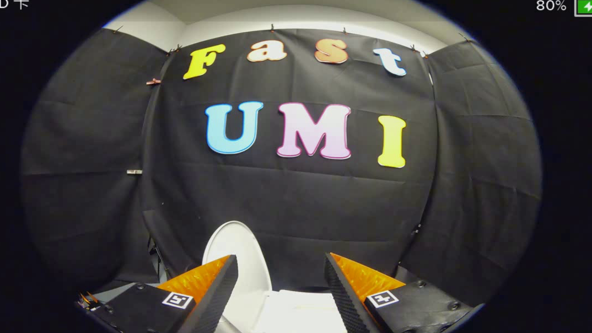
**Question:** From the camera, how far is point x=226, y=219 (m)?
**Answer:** 0.951 m

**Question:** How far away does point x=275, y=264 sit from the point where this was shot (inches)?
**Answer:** 37.2 in

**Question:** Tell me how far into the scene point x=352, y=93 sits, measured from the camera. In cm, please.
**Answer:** 86.4 cm

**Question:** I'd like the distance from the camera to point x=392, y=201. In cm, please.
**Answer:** 85.7 cm

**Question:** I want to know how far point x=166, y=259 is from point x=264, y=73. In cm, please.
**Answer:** 162.7 cm

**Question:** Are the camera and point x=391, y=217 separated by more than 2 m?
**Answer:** no

